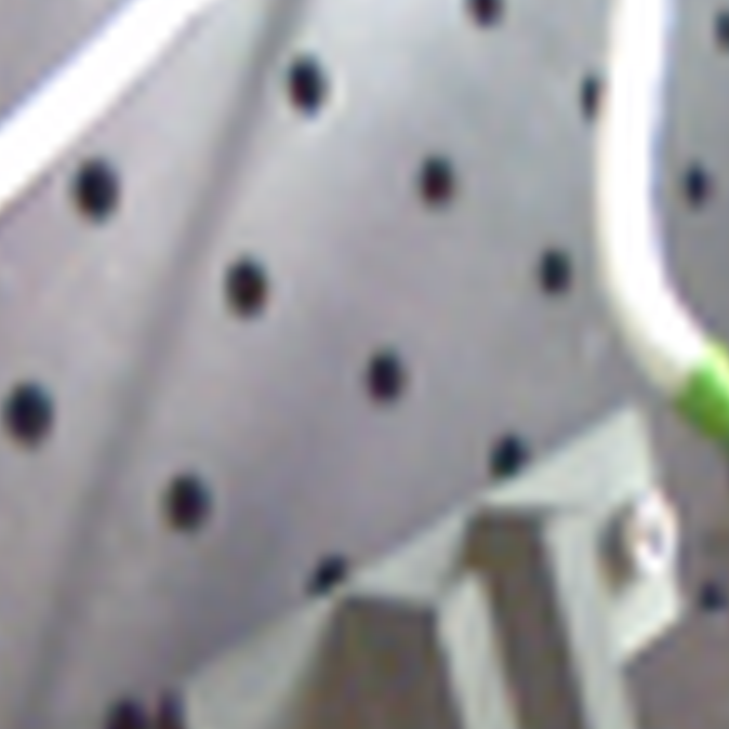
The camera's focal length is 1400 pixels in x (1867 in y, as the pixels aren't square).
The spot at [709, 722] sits 9.5 inches from the camera.
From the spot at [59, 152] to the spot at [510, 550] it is 3.0 inches.
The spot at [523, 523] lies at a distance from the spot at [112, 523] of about 2.3 inches.
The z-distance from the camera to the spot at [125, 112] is 7.5 inches.
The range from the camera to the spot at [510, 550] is 7.9 inches.
